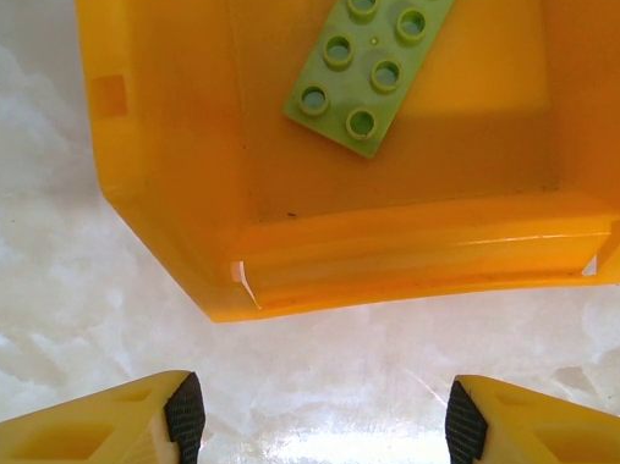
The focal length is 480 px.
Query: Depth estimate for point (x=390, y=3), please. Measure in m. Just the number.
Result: 0.141
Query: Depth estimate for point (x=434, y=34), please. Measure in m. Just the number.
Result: 0.142
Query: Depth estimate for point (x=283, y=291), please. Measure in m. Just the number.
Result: 0.127
